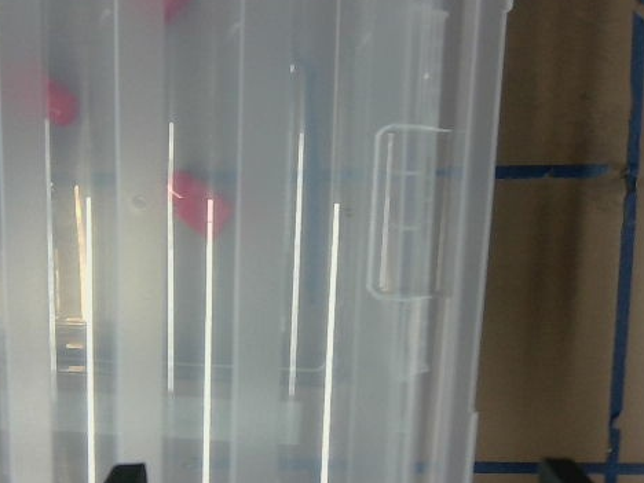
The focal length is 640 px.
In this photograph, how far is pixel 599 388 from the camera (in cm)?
51.5

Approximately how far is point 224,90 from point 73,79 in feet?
0.254

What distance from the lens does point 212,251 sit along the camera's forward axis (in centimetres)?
33.2

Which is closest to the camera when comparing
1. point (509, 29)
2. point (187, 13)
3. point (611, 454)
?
point (187, 13)

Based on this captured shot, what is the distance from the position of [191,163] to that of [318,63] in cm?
8.1

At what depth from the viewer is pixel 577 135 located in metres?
0.484

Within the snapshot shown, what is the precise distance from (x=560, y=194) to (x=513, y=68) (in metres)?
0.102

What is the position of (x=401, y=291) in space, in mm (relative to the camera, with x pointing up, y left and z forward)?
(-26, -41, 332)

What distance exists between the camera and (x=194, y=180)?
0.326 meters

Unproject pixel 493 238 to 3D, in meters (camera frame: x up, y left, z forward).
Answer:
(0.002, -0.133, 0.499)

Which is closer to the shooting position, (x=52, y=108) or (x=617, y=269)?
(x=52, y=108)

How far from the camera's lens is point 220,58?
0.315 meters

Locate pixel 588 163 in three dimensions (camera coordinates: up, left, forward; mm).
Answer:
(59, -200, 487)

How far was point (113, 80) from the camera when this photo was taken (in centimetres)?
31.9

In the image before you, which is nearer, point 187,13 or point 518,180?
point 187,13

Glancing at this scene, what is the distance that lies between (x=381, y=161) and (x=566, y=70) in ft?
0.765

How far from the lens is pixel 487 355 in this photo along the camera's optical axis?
51.3 centimetres

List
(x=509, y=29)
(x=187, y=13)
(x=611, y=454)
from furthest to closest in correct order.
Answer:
(x=611, y=454) > (x=509, y=29) > (x=187, y=13)

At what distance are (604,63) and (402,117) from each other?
242 millimetres

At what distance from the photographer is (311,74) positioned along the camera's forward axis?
0.316 m

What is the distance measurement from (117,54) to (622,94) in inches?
14.34

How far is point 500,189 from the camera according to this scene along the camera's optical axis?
1.615ft

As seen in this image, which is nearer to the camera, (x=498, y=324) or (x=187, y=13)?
(x=187, y=13)
